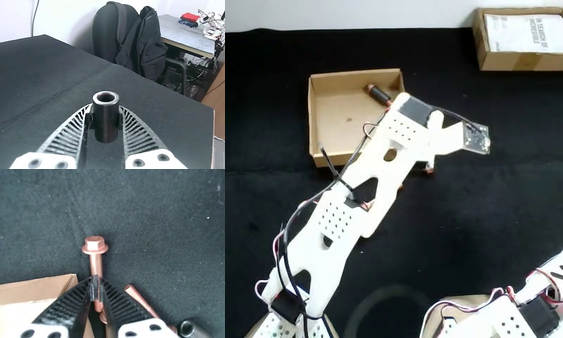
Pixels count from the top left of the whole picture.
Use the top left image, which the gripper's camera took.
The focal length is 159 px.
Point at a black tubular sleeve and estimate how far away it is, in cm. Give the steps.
Location: (105, 121)
Edge pixels: (105, 90), (105, 143)
Apparent span = 143 - 90 = 53 px
True span ≈ 4.2 cm
Distance from the camera = focal length * true span / apparent span = 159 * 4.2 / 53 = 12.6 cm
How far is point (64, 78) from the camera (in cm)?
41.4
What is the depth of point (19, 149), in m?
0.24
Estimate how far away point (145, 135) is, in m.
0.09
